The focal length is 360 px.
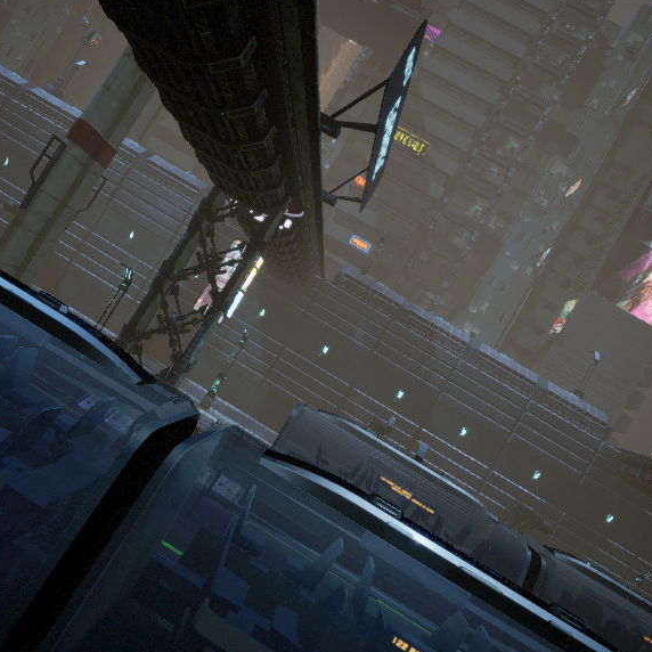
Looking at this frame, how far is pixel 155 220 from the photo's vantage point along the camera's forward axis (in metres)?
29.1

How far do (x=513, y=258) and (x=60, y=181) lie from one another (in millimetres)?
41294

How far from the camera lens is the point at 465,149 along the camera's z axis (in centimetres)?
3969

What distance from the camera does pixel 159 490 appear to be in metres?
4.02

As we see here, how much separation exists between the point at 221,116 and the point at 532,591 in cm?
1499

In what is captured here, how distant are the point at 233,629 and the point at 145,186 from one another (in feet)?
106

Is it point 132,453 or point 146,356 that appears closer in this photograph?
point 132,453

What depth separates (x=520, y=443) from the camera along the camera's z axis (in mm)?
27074

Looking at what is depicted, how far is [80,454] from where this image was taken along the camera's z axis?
5.60 metres

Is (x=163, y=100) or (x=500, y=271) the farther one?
(x=500, y=271)

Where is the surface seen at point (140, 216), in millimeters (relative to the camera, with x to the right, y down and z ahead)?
(-14711, -8671, 29098)

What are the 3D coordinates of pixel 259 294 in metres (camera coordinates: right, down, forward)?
(-5.19, -2.38, 28.37)

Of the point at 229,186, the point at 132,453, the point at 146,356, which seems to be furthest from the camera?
the point at 146,356

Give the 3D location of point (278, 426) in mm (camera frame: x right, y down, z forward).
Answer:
(-3622, 7743, 27485)

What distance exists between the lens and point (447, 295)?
150ft

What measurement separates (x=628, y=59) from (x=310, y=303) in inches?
1926

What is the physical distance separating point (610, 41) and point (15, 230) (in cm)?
6130

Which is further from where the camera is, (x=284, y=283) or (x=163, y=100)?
(x=284, y=283)

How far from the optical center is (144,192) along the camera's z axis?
96.2ft

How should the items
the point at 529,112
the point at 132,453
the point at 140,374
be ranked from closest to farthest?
1. the point at 132,453
2. the point at 140,374
3. the point at 529,112

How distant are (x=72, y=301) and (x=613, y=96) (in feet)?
197

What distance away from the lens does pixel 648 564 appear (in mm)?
26105

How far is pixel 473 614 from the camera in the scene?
1076 centimetres
